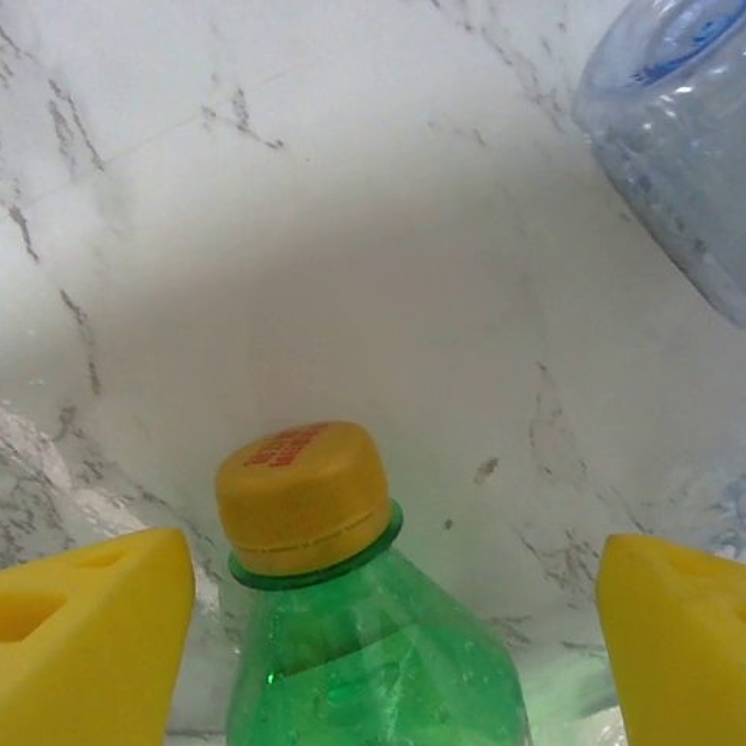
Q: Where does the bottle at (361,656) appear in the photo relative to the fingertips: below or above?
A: Below
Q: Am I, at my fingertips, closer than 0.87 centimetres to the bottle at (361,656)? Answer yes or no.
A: No
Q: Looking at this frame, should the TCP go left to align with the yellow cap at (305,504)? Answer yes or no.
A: Yes
